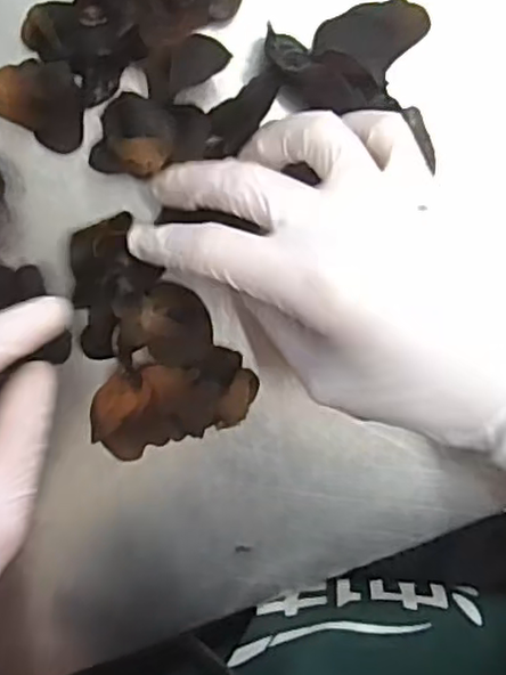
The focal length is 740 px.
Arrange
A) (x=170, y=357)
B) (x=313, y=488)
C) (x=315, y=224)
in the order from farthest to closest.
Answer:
(x=313, y=488) > (x=170, y=357) > (x=315, y=224)

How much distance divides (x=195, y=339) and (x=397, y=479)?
105mm

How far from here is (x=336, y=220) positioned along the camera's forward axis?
0.811ft

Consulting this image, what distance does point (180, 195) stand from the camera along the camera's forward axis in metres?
0.273

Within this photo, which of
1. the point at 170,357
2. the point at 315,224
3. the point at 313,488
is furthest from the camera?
the point at 313,488

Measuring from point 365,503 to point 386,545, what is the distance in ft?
0.076

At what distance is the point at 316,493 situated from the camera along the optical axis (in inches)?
12.97

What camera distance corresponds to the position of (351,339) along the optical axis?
24.5 cm

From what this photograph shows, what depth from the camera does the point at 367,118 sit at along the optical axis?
258 mm

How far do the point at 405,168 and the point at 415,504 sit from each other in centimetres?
14.9

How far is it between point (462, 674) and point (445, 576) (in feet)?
0.181

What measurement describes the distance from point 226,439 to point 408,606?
0.101m

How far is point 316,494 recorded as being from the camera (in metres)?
0.330

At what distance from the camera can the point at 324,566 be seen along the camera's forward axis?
34.2 cm

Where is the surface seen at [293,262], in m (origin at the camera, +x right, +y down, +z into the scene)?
(0.013, -0.025, 0.243)

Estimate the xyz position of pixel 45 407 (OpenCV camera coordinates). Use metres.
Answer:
(-0.073, 0.024, 0.257)

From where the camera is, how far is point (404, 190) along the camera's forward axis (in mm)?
257

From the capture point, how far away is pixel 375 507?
0.334 metres

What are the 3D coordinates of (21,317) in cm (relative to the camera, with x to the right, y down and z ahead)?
(-7.8, -0.7, 24.3)

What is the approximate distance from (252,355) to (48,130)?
124 mm

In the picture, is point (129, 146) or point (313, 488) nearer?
point (129, 146)

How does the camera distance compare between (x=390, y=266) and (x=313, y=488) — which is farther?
(x=313, y=488)
